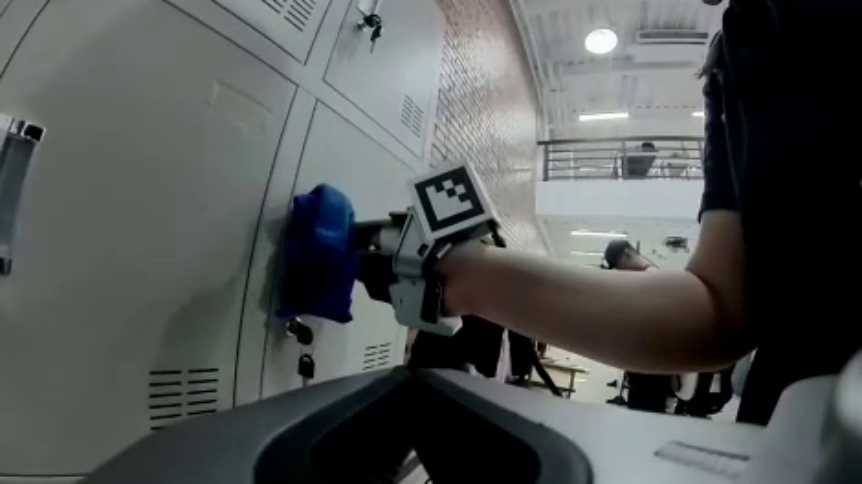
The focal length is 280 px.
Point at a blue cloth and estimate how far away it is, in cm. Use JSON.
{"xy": [323, 264], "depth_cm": 27.5}
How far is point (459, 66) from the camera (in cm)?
172.3
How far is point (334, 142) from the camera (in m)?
0.345
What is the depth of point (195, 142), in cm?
20.3
